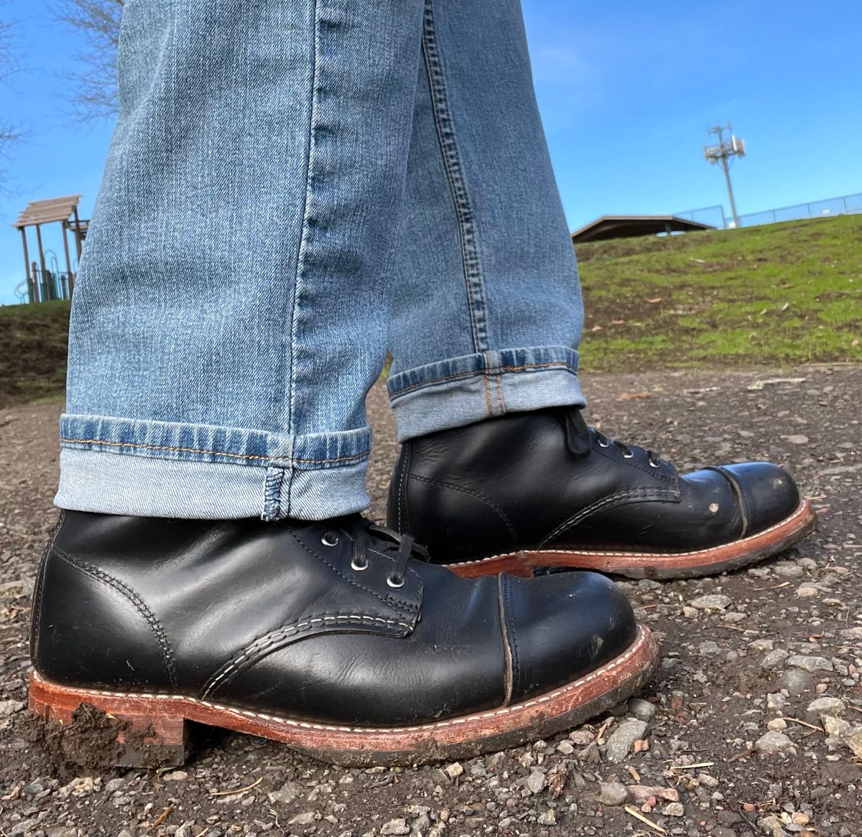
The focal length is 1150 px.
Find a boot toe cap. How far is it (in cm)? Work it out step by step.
Location: (564, 629)
Edges: (512, 660), (622, 594)
Apparent span = sqrt((622 - 512)^2 + (660 - 594)^2) = 128 px
Real span ≈ 6.4 cm
Distance = focal length * real span / apparent span = 1150 * 6.4 / 128 = 57.5 cm
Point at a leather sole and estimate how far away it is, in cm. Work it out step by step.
Location: (327, 742)
Edges: (47, 733), (646, 682)
Apparent span = sqrt((646 - 47)^2 + (733 - 682)^2) = 601 px
Real span ≈ 29.0 cm
Distance = focal length * real span / apparent span = 1150 * 29.0 / 601 = 55.5 cm
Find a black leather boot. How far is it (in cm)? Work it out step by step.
Location: (314, 641)
Edges: (34, 619), (651, 667)
Apparent span = sqrt((651 - 34)^2 + (667 - 619)^2) = 619 px
Real span ≈ 29.8 cm
Distance = focal length * real span / apparent span = 1150 * 29.8 / 619 = 55.4 cm
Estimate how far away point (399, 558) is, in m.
0.587
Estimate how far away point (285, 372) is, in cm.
54.5
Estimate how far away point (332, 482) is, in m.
0.560
